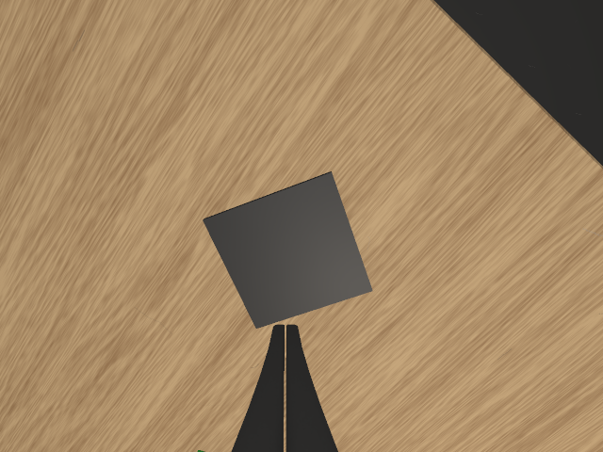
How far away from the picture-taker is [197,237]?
204 millimetres

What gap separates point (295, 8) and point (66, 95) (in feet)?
0.432

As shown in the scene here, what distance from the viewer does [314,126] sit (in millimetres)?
183

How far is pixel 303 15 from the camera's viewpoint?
0.166 meters

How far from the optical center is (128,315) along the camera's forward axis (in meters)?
0.222

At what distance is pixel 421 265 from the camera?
0.210m

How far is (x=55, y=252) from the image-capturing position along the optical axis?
207 millimetres

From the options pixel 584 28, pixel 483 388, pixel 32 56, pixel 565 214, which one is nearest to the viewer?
pixel 32 56

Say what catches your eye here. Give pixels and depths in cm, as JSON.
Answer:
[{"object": "tile", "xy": [290, 250], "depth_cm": 20.3}]

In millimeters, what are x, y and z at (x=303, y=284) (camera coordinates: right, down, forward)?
(2, 38, 210)

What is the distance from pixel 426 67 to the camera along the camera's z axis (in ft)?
0.570

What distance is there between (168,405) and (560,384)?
292 mm

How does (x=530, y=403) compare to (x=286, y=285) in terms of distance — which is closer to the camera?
(x=286, y=285)

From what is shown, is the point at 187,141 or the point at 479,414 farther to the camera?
the point at 479,414

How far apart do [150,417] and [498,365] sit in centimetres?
26.3

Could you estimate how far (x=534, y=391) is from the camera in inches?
9.54

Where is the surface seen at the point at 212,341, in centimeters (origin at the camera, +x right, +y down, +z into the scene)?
(-6.2, 8.1, 22.8)

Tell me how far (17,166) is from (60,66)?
0.065m
